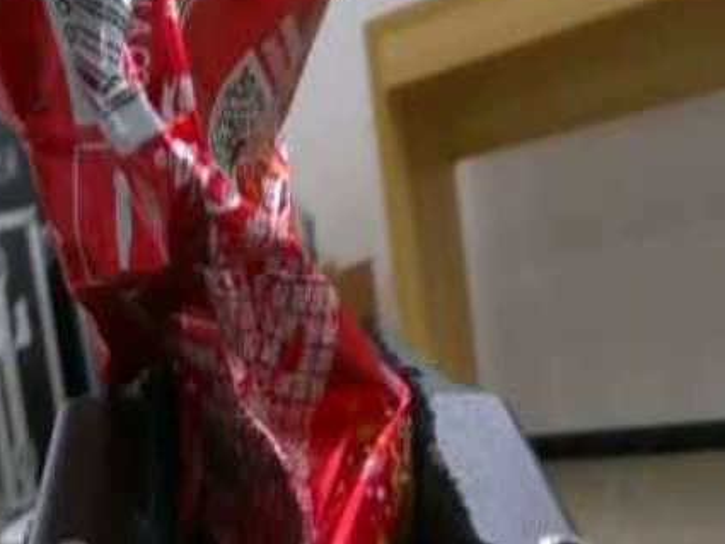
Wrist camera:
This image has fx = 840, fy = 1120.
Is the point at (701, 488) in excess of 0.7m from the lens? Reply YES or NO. YES
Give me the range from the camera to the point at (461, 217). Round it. 2.0m
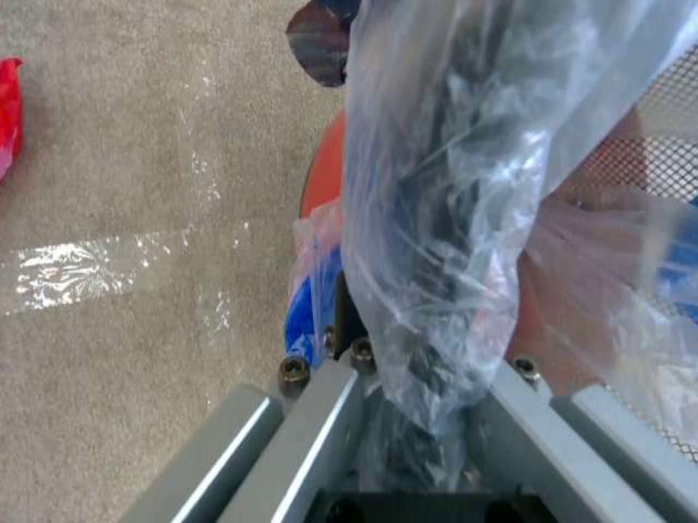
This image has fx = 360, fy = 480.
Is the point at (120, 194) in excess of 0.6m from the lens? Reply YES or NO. NO
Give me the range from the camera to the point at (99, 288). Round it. 0.3m
